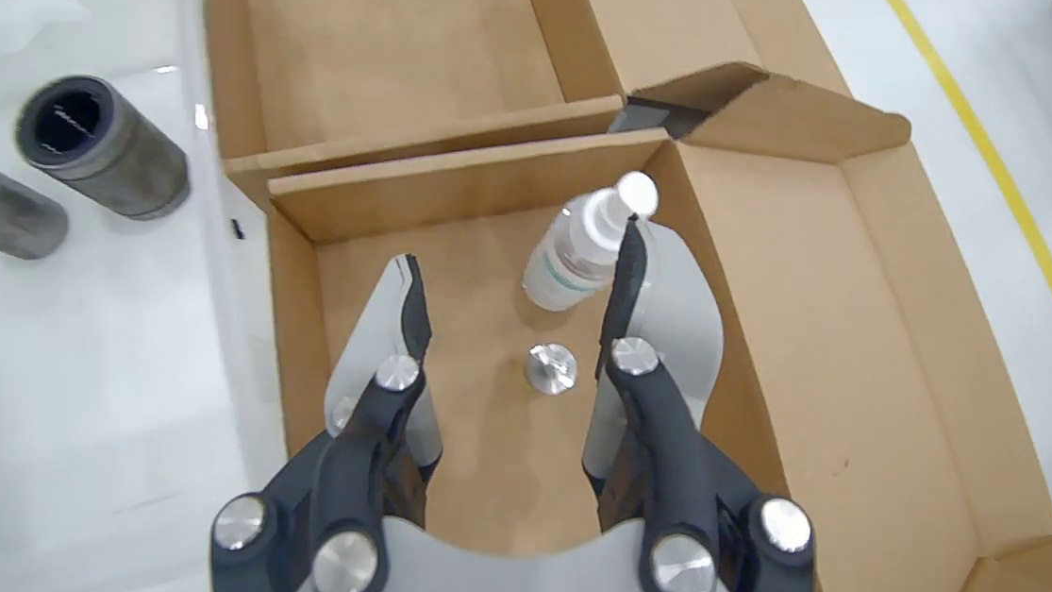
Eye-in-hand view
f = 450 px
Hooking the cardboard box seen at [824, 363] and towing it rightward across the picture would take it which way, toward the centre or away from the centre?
Away from the centre

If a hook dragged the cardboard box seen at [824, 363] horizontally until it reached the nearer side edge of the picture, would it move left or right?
Right

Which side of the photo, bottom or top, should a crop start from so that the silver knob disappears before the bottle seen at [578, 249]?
Bottom

